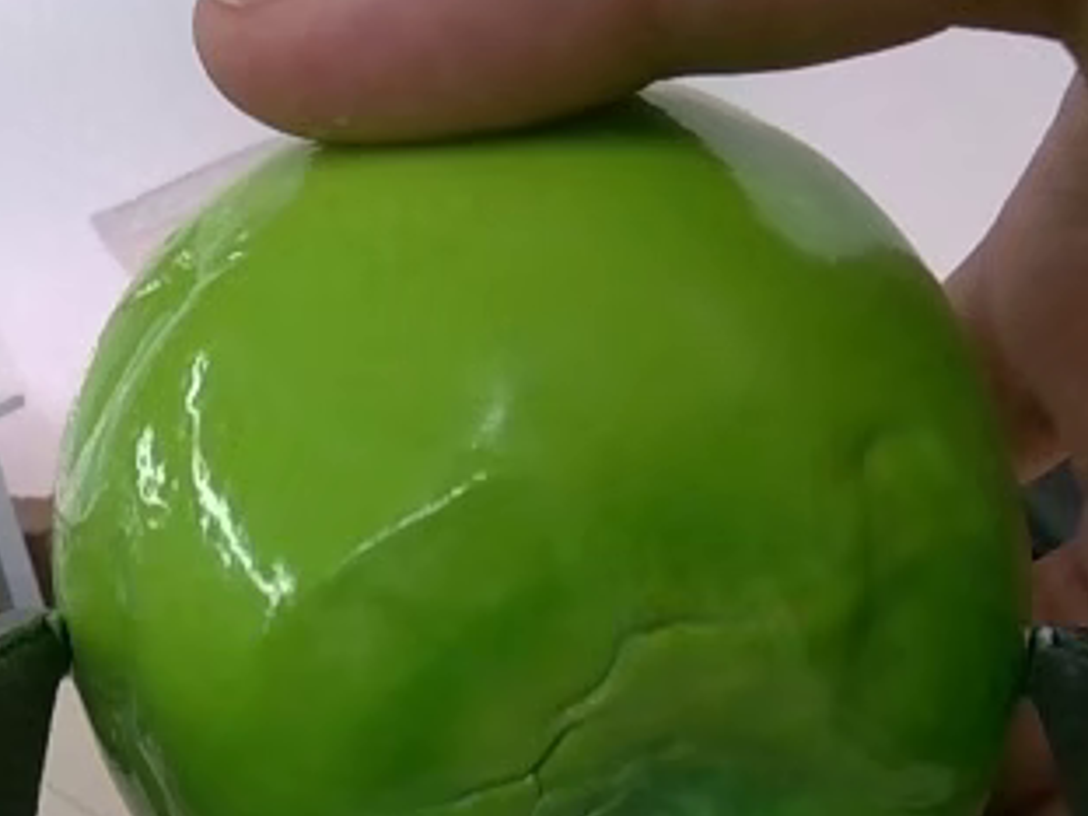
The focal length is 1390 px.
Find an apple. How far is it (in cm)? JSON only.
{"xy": [554, 572], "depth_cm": 8.1}
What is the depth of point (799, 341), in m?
0.085
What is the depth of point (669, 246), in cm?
8.5
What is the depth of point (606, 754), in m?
0.086
